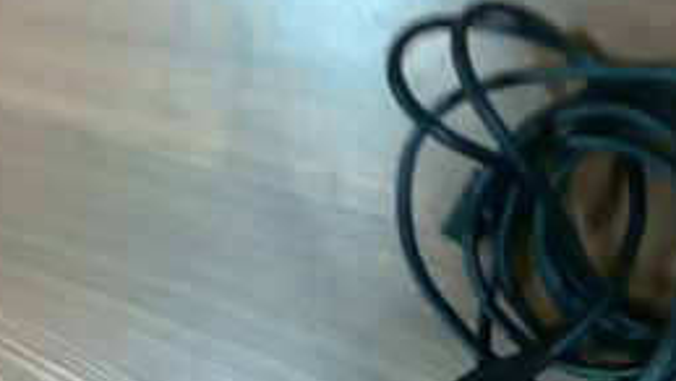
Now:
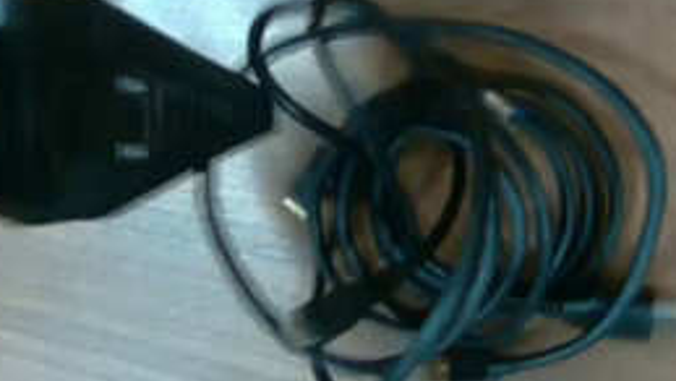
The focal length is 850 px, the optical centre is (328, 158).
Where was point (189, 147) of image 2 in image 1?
moved
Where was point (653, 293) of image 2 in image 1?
out of view
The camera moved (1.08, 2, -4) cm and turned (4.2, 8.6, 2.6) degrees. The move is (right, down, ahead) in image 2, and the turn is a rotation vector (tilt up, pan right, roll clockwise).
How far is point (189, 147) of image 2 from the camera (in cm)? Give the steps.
In image 1: it moved, so can't triangulate
Estimated depth ≈ 27.8 cm
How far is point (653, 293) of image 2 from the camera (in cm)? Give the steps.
In image 1: out of view, so can't triangulate
Estimated depth ≈ 31.1 cm
